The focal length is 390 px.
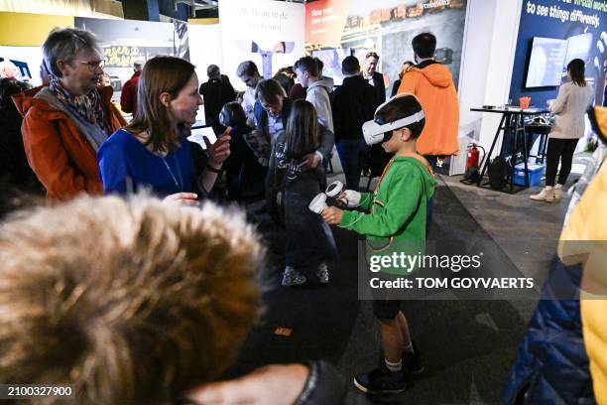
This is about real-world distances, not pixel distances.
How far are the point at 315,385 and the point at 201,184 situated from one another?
1364 mm

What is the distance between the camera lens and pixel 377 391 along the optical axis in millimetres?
1913

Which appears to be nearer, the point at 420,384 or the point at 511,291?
the point at 420,384

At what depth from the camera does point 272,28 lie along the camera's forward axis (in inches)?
288

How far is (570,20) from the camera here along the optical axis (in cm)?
641

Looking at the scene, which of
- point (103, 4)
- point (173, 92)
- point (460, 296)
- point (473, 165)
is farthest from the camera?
point (103, 4)

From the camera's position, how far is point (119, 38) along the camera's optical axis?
22.6ft

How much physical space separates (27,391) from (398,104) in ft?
5.31

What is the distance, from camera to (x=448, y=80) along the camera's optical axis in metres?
3.50

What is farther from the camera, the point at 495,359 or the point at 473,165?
the point at 473,165

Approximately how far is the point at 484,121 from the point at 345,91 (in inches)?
104

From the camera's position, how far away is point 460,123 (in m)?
5.77

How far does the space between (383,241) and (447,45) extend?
508 cm

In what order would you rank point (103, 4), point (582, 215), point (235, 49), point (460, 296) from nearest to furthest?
point (582, 215) → point (460, 296) → point (235, 49) → point (103, 4)

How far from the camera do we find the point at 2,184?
1.89 m

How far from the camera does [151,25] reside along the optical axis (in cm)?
730

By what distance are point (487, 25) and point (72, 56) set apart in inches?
213

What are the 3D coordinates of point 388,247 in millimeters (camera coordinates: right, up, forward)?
(366, -195, 1663)

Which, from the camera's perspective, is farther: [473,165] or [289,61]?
[289,61]

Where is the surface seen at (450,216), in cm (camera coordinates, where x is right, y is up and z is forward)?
(165, -16, 432)

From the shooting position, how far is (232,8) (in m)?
6.46

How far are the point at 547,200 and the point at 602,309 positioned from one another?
4854mm

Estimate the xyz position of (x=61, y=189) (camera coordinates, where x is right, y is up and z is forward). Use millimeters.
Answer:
(-979, 54, 1562)
